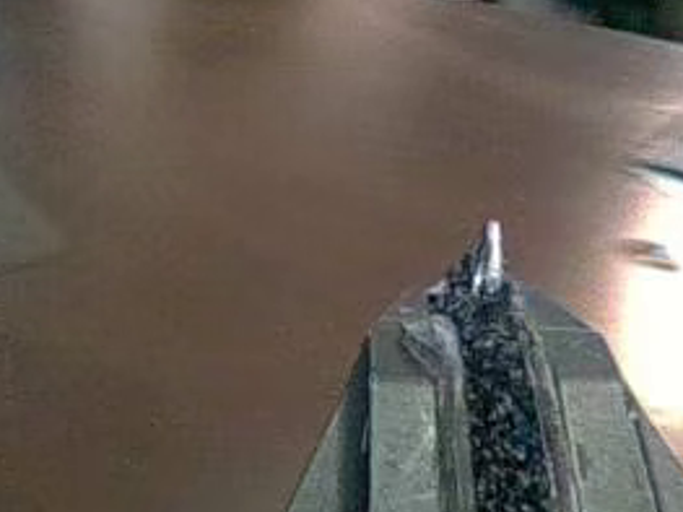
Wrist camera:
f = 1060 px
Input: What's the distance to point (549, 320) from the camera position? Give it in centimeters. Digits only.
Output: 9.7
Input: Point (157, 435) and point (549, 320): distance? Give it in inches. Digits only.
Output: 9.5
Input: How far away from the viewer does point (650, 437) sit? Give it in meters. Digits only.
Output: 0.083
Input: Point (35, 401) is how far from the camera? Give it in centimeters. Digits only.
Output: 32.9
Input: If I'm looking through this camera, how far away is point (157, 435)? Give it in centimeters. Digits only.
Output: 32.0
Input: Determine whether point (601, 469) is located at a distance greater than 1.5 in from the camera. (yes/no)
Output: Yes
